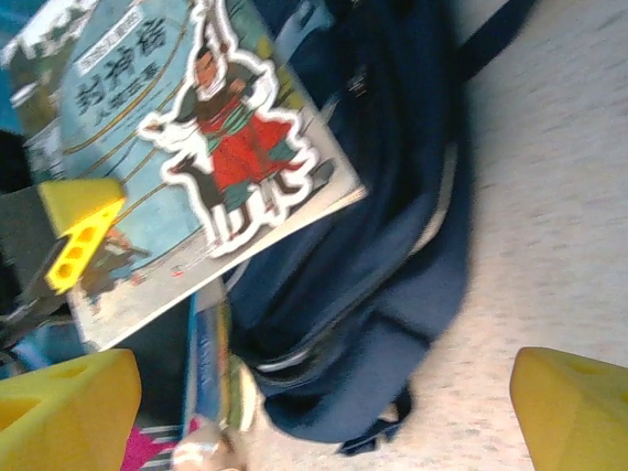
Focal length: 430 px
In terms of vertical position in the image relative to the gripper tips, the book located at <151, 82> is further up.
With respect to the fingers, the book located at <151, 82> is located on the left.
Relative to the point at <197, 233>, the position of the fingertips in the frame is lower.
